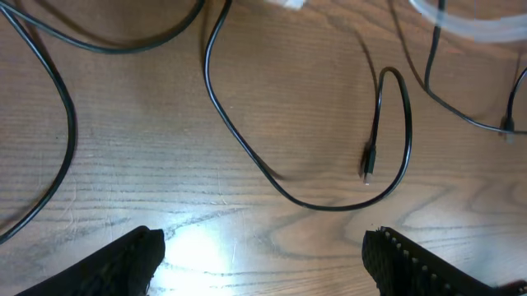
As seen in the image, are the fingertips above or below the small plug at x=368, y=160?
below

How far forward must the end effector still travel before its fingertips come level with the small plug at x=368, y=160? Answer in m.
0.203 metres

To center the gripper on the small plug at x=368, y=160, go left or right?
right

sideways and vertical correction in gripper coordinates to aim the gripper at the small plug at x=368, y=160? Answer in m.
right: 0.120 metres; down: 0.077 metres

